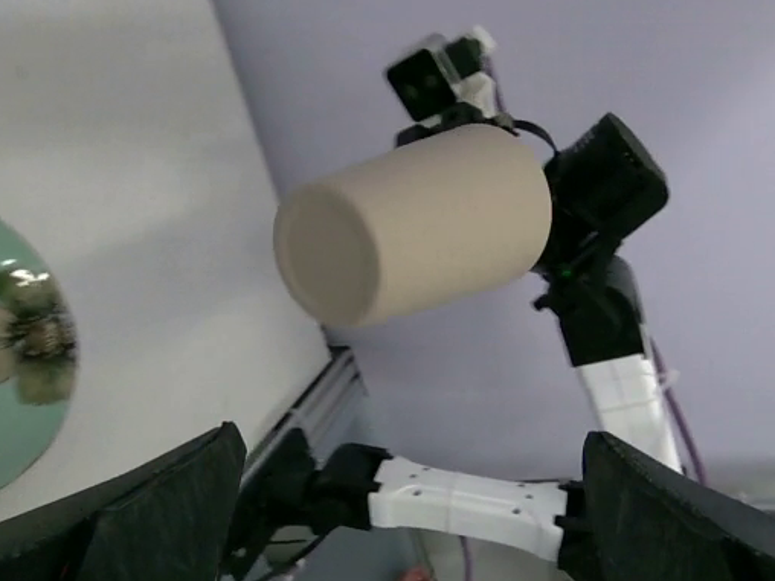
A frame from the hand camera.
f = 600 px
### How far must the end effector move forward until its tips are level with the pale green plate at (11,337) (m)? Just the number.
0.198

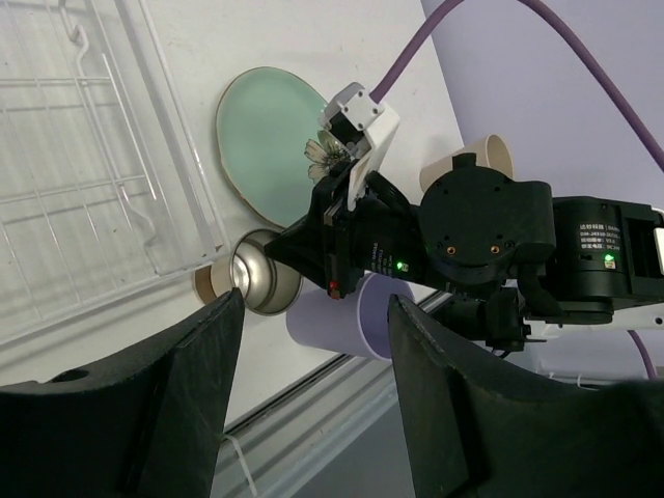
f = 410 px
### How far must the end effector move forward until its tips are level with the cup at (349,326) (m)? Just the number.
0.103

